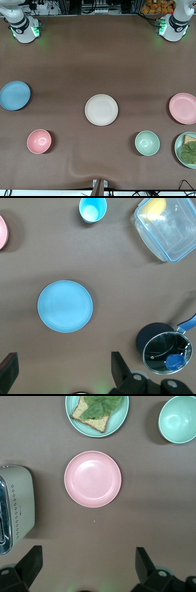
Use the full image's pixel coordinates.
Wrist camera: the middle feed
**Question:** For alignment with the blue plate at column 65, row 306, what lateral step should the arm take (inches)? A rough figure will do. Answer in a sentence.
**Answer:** Seen from the wrist camera, the blue plate at column 65, row 306 is offset from the fingertips by 1 inch left.

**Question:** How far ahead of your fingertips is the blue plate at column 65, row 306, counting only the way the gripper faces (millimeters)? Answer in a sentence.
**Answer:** The along-axis distance from the fingertips to the blue plate at column 65, row 306 works out to 429 millimeters.

